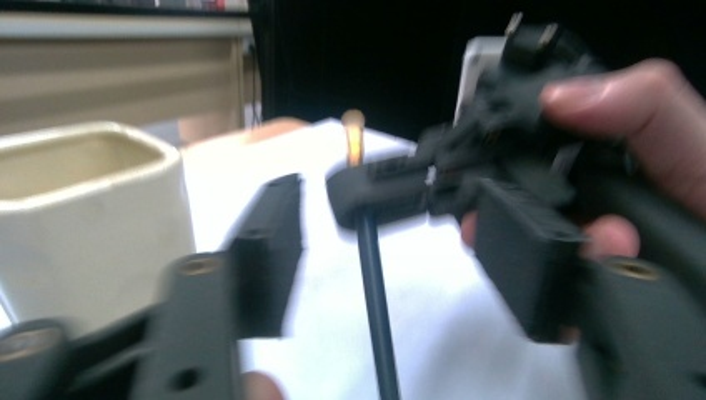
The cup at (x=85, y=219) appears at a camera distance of 147 mm.
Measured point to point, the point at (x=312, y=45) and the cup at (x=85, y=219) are 1252 mm apart.
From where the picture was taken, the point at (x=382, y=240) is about 318 mm away.
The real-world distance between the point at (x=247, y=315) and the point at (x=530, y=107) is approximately 122 mm.
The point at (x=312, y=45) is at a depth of 1272 mm.
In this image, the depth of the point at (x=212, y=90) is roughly 1677 mm.
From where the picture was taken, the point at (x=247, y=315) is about 82 mm away.
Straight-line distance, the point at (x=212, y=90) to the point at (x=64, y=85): 571 mm.
